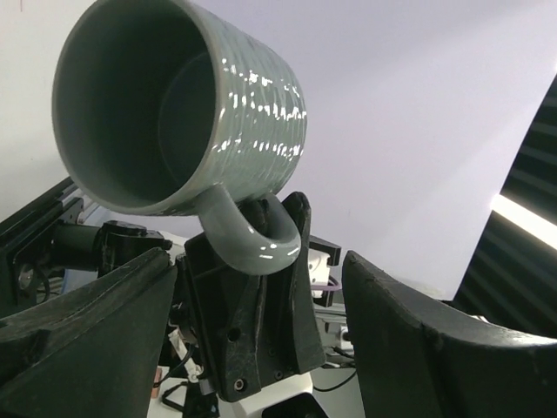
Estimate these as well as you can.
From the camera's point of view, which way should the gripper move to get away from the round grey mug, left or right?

right

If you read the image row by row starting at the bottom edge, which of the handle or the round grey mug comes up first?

the handle

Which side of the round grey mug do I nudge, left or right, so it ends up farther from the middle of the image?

right

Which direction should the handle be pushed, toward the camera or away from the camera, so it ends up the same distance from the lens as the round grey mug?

away from the camera

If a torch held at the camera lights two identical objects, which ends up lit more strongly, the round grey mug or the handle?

the handle

